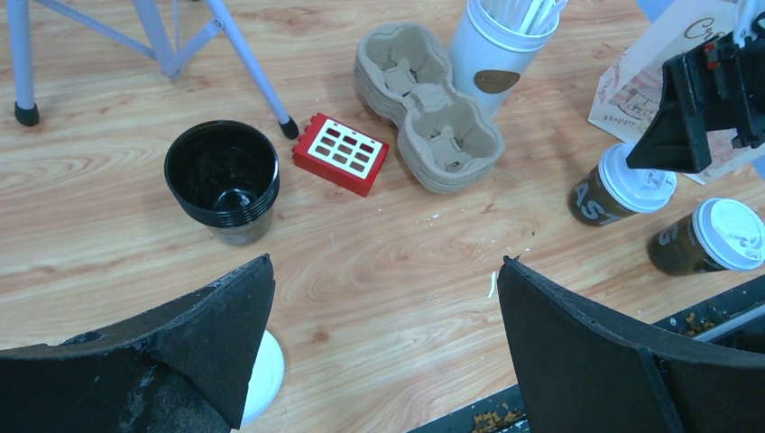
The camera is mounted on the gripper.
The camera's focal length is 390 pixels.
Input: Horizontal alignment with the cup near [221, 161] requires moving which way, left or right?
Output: left
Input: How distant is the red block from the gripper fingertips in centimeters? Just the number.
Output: 32.4
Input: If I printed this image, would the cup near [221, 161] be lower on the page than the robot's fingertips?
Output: no
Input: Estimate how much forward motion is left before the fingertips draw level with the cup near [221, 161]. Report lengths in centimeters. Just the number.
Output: 19.4
